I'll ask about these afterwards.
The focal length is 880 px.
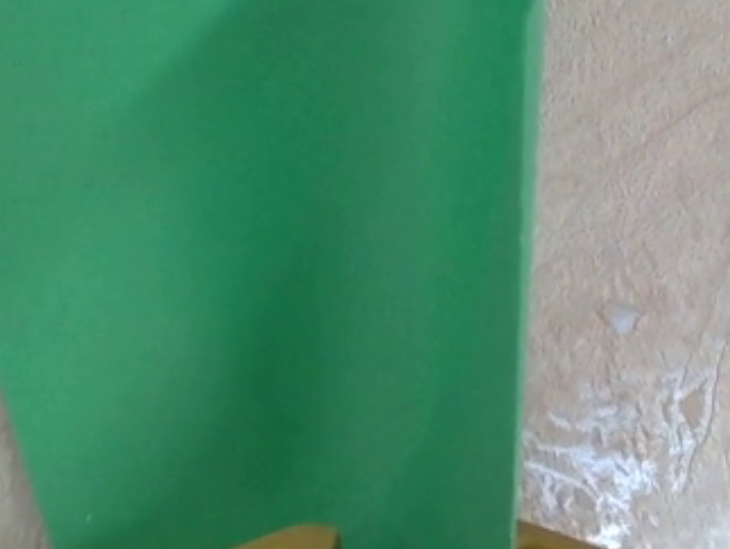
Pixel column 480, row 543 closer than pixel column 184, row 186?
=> Yes
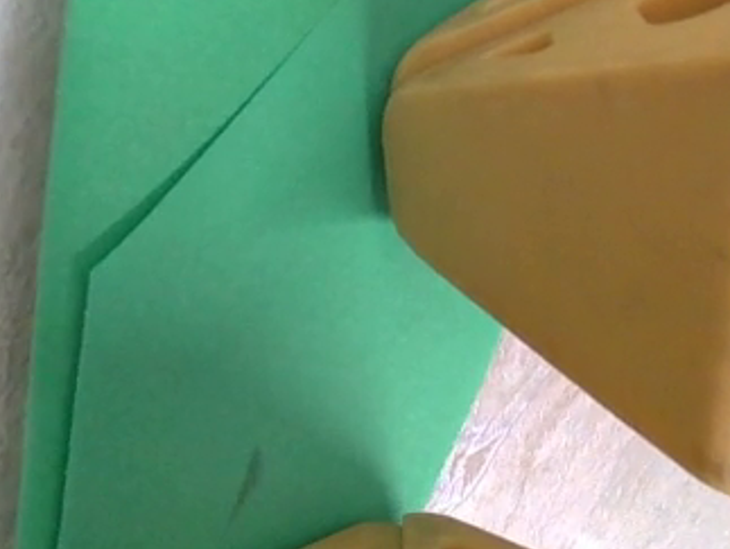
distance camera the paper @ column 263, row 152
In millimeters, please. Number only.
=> 71
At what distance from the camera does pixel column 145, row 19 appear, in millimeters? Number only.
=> 61
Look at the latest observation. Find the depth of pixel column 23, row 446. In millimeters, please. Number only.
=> 65
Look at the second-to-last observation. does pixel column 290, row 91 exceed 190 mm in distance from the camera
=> No
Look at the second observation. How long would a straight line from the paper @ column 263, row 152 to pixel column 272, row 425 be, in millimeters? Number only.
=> 25
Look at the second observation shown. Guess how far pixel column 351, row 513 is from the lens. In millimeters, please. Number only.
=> 90
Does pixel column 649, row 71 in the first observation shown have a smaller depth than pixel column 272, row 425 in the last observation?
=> No
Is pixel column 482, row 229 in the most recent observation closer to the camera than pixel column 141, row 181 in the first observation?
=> Yes
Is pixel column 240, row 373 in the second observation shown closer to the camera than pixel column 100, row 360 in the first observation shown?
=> Yes
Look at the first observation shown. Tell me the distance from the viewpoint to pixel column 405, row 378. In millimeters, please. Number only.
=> 101
